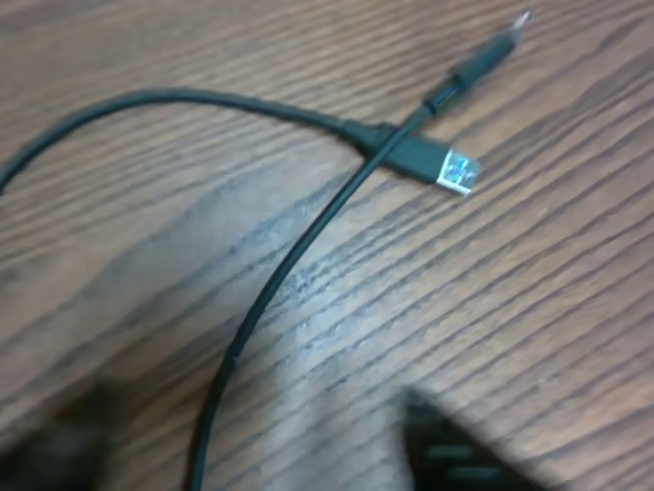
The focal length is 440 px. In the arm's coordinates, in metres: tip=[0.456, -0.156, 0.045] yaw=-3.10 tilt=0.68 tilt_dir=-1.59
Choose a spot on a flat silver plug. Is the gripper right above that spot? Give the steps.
Flat silver plug: pixel (459, 172)
Where the gripper would land: (251, 384)
Gap right in the image ≈ 0.071 m
Gap up in the image ≈ 0.072 m
Image right, in the arm's axes = (cos(yaw), sin(yaw)) = (cos(-3.10), sin(-3.10)) = (-0.999, -0.042)
Image up, in the arm's axes = (-sin(yaw), cos(yaw)) = (0.042, -0.999)
Move = gap right × image right + gap up × image up = 0.071 × (-0.999, -0.042) + 0.072 × (0.042, -0.999) = (-0.068, -0.075) m
Target = tip + move = (0.456, -0.156) + (-0.068, -0.075) = (0.388, -0.231) m
Distance to move = √((-0.068)² + (-0.075)²) = 0.101 m
Lined up (within 0.02 m)? 0.101 ≥ 0.02, so no
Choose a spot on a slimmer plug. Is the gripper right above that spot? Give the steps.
Slimmer plug: pixel (493, 55)
Where the gripper would land: (251, 384)
Gap right in the image ≈ 0.087 m
Gap up in the image ≈ 0.117 m
Image right, in the arm's axes = (cos(yaw), sin(yaw)) = (cos(-3.10), sin(-3.10)) = (-0.999, -0.042)
Image up, in the arm's axes = (-sin(yaw), cos(yaw)) = (0.042, -0.999)
Move = gap right × image right + gap up × image up = 0.087 × (-0.999, -0.042) + 0.117 × (0.042, -0.999) = (-0.082, -0.121) m
Target = tip + move = (0.456, -0.156) + (-0.082, -0.121) = (0.374, -0.277) m
Distance to move = √((-0.082)² + (-0.121)²) = 0.146 m
Lined up (within 0.02 m)? 0.146 ≥ 0.02, so no
